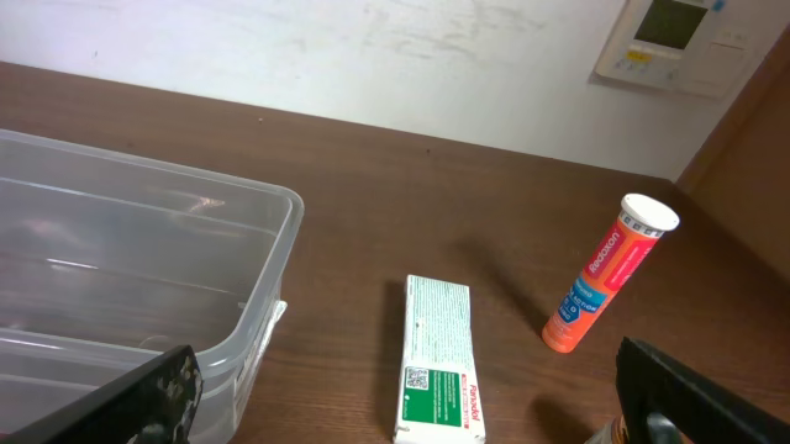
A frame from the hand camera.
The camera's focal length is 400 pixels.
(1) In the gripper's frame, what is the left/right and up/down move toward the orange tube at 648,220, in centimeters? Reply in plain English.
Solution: In gripper coordinates, pointing the fingers straight at the orange tube at 648,220 calls for a shift of 15.6 centimeters to the right and 2.9 centimeters down.
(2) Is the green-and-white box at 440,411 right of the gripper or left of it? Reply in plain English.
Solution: Relative to the end effector, the green-and-white box at 440,411 falls on the right.
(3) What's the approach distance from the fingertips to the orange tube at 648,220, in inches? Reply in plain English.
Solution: The approach depth from the fingertips to the orange tube at 648,220 is about 5.9 inches.
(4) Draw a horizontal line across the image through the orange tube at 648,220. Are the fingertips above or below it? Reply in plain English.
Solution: The fingertips appear below the orange tube at 648,220 in the image.
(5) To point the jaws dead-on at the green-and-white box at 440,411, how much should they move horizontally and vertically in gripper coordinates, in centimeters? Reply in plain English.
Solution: In the tool frame, pointing the fingers straight at the green-and-white box at 440,411 calls for a shift of 2.7 centimeters to the right and 12.3 centimeters down.
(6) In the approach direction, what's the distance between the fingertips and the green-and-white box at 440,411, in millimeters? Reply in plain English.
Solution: Moving straight along its axis, the tool tip reaches the level of the green-and-white box at 440,411 after 91 millimeters.
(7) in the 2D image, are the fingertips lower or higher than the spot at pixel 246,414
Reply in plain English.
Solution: The fingertips are higher in the 2D image.
